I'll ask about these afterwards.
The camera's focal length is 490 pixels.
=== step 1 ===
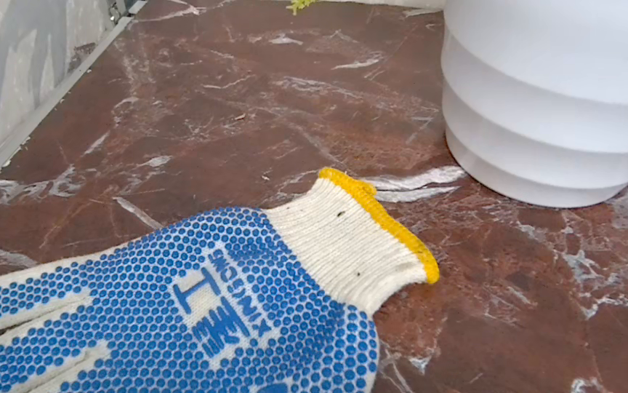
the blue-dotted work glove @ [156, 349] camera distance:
188 mm
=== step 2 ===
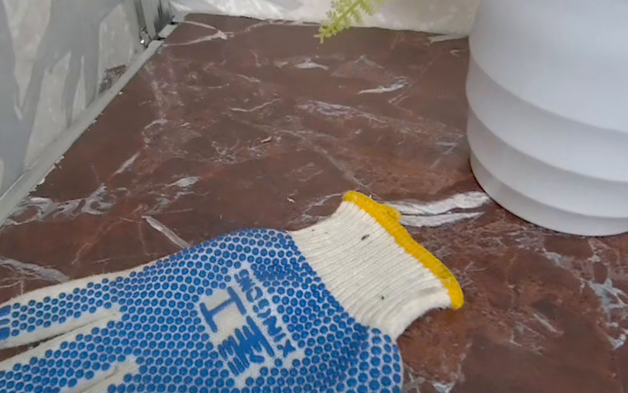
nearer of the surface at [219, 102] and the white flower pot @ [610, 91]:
the white flower pot @ [610, 91]
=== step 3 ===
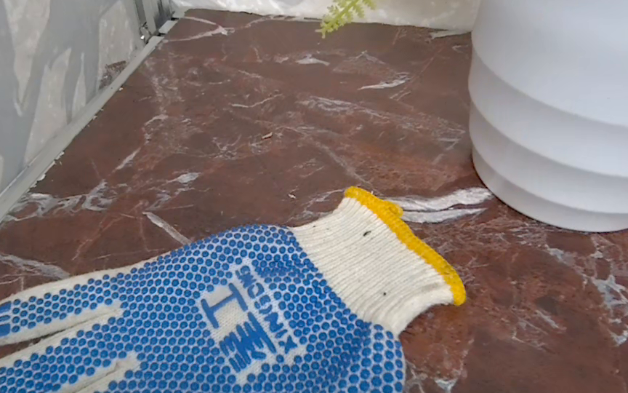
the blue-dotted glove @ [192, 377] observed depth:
190 mm
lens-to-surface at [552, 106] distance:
210 mm
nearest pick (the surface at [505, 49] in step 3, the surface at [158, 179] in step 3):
the surface at [505, 49] in step 3
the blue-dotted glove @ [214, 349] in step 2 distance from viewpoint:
201 mm
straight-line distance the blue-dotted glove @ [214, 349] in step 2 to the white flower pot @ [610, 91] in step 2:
175 mm
